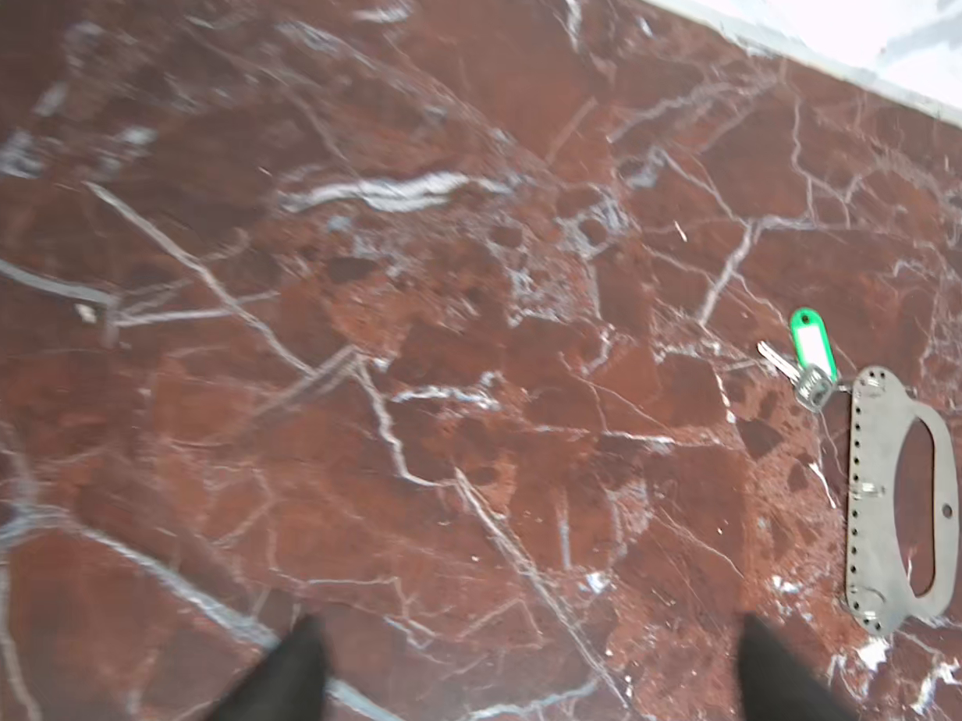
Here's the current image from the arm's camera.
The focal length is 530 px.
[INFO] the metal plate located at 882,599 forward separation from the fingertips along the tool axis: 6 inches
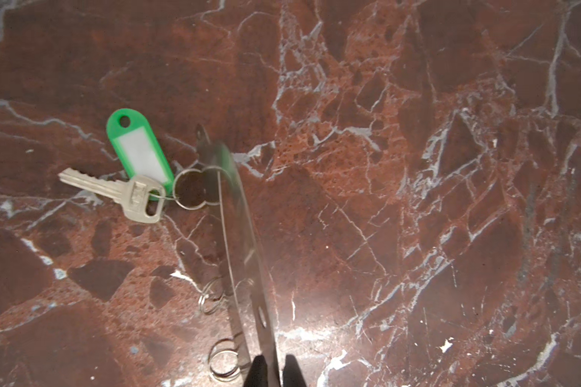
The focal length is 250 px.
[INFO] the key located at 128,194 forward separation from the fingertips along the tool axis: 3 inches
